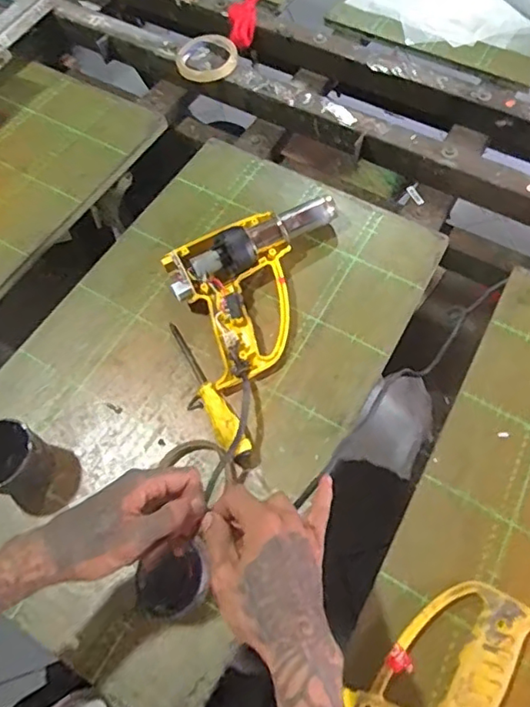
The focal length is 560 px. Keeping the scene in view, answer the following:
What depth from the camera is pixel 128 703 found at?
59.8cm

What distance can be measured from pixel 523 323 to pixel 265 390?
327 millimetres

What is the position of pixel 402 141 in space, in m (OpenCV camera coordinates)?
(0.197, -0.303, 0.744)

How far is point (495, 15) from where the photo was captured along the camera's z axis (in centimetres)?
87.0

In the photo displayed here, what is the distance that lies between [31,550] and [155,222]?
44.0cm

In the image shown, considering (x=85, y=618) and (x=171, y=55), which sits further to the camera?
(x=171, y=55)

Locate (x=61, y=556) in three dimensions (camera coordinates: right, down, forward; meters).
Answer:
(-0.148, 0.145, 0.497)

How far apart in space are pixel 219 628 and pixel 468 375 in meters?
0.36

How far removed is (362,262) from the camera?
72.7cm

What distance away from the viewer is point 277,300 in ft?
2.36

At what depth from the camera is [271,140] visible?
2.747 ft

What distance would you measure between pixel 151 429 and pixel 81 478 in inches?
3.30

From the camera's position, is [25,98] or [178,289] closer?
[178,289]

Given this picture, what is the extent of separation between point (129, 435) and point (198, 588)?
181 mm

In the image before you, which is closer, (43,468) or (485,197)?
(43,468)

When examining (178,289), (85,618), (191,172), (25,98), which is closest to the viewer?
(85,618)

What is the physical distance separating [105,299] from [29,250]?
144 millimetres

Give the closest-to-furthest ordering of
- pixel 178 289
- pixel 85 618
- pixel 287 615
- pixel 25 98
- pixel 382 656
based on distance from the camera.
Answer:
pixel 287 615 → pixel 382 656 → pixel 85 618 → pixel 178 289 → pixel 25 98

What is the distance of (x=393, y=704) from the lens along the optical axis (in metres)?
0.56

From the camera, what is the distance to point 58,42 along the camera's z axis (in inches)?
37.39

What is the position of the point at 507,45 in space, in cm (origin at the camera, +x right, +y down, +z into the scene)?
(42.6, -54.2, 85.7)

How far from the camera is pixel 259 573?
0.47 m

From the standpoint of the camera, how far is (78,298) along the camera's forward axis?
759 mm
